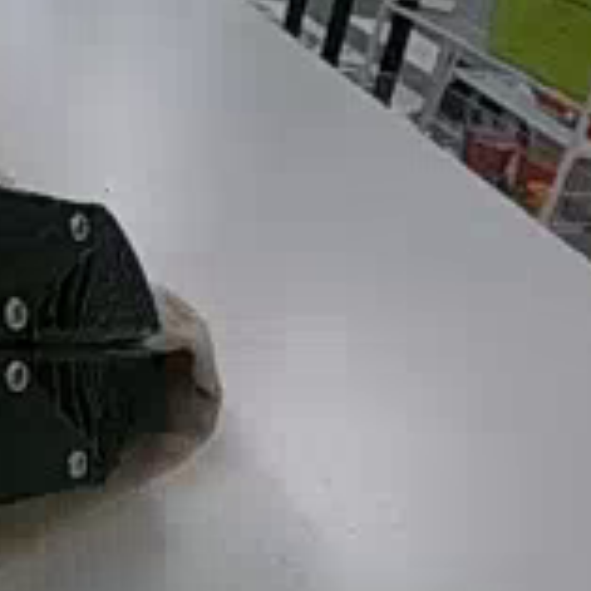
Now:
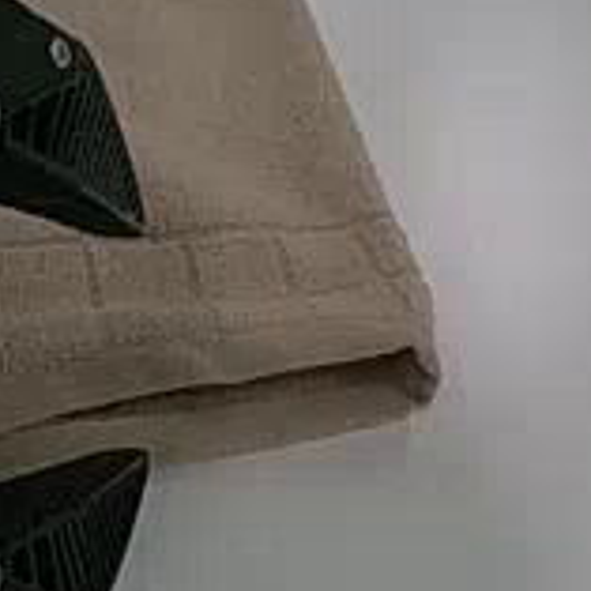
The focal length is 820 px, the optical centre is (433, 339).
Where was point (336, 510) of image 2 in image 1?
out of view
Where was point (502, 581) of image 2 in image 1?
out of view
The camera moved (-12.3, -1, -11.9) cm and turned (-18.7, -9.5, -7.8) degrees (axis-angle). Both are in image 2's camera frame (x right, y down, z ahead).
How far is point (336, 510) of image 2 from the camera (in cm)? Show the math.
In image 1: out of view, so can't triangulate
Estimated depth ≈ 23.9 cm
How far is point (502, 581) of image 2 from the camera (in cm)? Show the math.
In image 1: out of view, so can't triangulate
Estimated depth ≈ 24.1 cm
